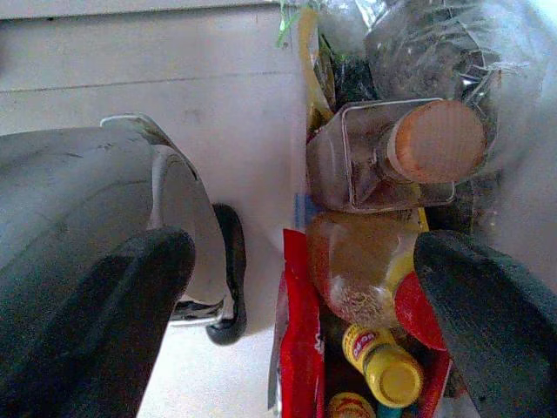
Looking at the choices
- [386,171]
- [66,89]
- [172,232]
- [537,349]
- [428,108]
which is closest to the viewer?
[537,349]

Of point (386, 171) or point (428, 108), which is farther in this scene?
point (386, 171)

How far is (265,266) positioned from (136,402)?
1.704 ft

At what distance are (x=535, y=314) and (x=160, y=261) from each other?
0.251ft

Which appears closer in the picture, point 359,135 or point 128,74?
point 359,135

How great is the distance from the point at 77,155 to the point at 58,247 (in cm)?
5.1

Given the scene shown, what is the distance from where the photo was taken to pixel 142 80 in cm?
55.6

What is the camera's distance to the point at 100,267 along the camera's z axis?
0.237 feet

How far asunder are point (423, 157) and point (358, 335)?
0.367 ft

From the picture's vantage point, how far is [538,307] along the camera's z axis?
2.43 inches

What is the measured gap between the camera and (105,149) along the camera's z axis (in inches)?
5.87

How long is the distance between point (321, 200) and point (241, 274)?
330 mm

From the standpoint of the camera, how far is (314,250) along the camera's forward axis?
22.2 cm

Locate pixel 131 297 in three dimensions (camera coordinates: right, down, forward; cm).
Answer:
(-2.9, 1.7, 6.8)

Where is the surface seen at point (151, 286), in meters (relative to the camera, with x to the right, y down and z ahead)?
(-0.028, 0.017, 0.077)

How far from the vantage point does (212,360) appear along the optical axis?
583 millimetres

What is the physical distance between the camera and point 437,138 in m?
0.142

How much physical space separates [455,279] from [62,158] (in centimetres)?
14.1

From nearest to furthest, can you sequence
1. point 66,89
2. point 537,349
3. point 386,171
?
point 537,349 → point 386,171 → point 66,89

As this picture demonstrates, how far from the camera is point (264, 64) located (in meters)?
0.565

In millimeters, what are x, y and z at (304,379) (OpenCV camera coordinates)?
(15, 102, 208)

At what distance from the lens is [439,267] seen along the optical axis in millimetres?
92

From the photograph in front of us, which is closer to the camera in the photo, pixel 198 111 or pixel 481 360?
pixel 481 360
